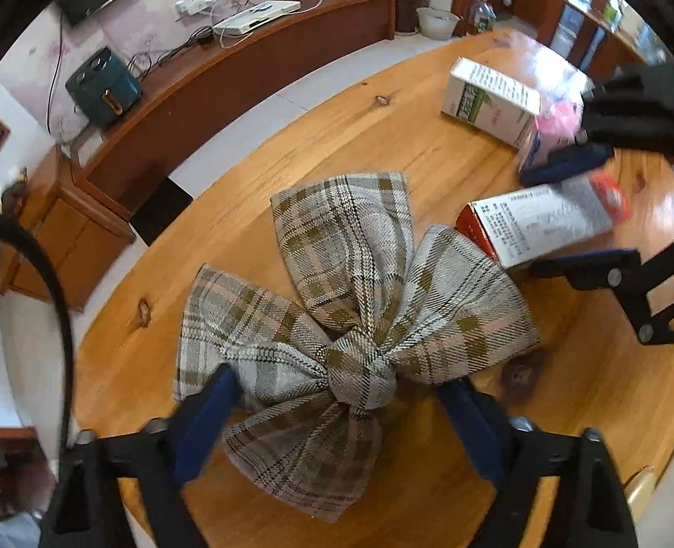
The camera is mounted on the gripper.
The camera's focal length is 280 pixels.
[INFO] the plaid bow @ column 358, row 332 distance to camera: 0.099 m
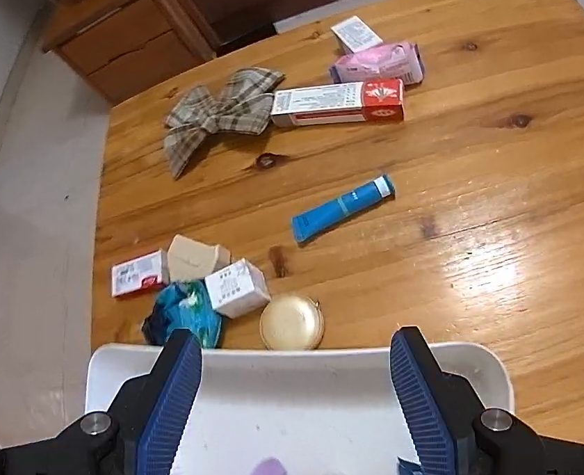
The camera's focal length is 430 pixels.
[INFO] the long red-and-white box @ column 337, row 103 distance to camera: 0.412 m
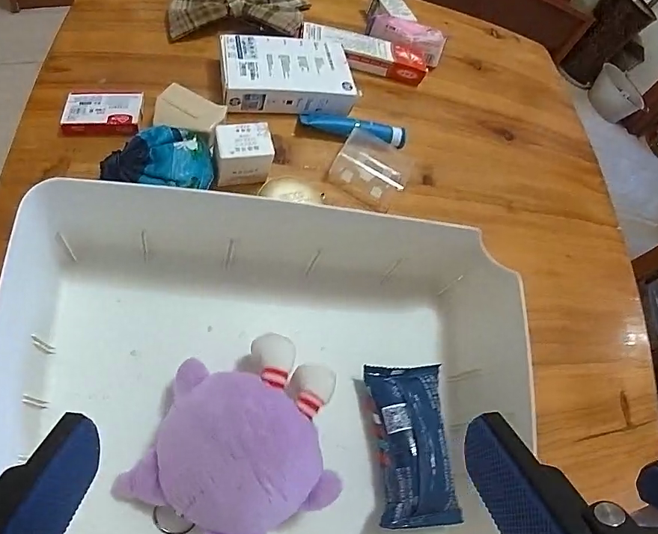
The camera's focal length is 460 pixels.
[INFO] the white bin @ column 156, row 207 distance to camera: 0.245 m
